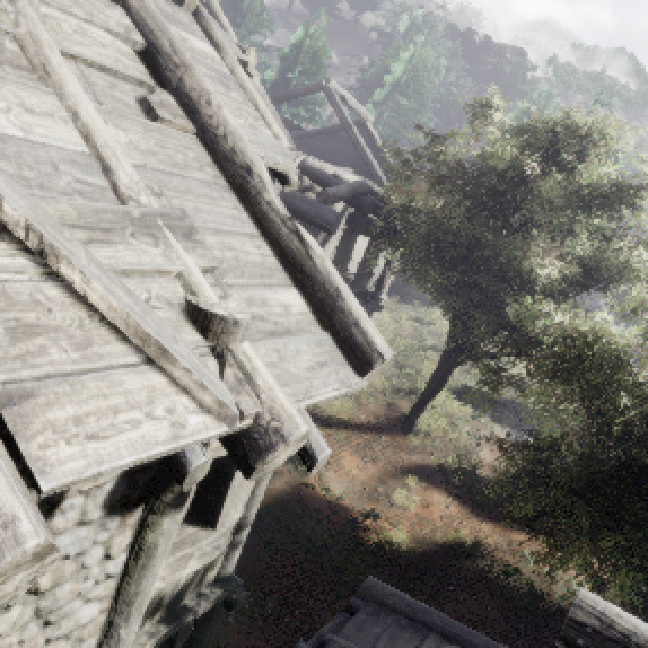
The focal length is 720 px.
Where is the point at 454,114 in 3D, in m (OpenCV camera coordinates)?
(11.23, -18.10, 62.95)

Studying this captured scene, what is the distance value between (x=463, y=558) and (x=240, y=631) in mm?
5781

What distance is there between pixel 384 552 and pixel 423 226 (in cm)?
773

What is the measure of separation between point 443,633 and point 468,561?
7.07m

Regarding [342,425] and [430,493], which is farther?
[342,425]

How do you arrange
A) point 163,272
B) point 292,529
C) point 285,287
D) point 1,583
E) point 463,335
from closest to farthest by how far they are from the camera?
point 1,583, point 163,272, point 285,287, point 292,529, point 463,335

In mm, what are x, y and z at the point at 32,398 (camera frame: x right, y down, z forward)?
(-1450, 370, 3553)

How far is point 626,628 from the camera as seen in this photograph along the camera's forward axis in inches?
160

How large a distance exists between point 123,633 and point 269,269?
135 inches

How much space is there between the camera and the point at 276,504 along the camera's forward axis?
15367 mm

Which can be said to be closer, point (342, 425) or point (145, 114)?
point (145, 114)

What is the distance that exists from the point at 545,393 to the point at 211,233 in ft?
19.5

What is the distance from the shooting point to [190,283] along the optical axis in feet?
17.7

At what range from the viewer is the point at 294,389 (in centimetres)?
570

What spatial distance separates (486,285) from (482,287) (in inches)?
4.6

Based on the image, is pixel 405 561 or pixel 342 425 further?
pixel 342 425

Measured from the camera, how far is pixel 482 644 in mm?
8995

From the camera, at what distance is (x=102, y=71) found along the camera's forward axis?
22.4ft

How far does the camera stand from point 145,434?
4.05m

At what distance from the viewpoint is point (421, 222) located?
58.2 feet

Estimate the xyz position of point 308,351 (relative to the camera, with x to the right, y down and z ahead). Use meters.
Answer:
(-0.15, 0.24, 6.38)

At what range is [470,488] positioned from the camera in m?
18.7

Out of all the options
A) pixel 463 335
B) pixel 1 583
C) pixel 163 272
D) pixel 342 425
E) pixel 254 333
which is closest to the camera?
pixel 1 583
